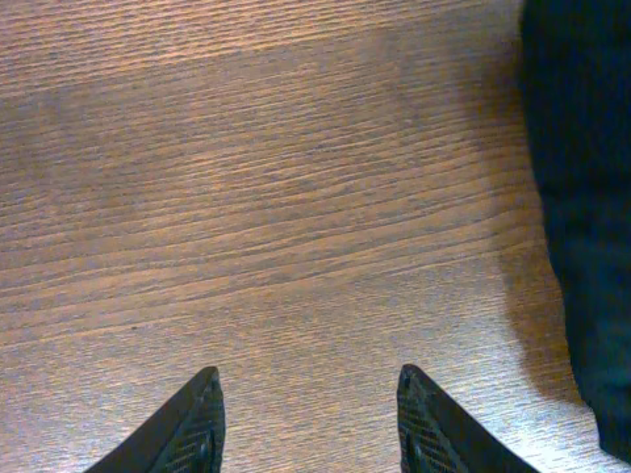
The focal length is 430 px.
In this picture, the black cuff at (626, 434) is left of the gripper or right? Pretty sure it's right.
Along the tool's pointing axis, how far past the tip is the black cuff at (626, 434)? About 0.051 m, forward only.
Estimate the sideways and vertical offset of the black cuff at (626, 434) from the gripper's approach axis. The gripper should go 0.131 m right and 0.078 m down.
